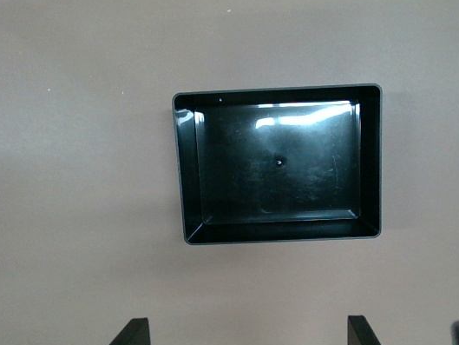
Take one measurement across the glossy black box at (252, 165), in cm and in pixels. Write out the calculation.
Actual span ≈ 32.5 cm
Edges: (179, 169), (379, 160)
Span in pixels = √((379 - 179)² + (169 - 160)²) = 200 px
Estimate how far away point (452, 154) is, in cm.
61.7
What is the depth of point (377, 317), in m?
0.67
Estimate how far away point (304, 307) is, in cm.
67.4
